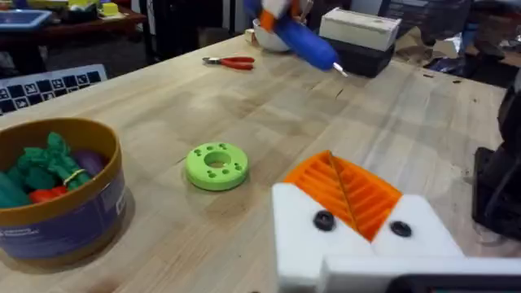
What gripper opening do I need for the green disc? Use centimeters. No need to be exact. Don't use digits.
Eight centimetres.

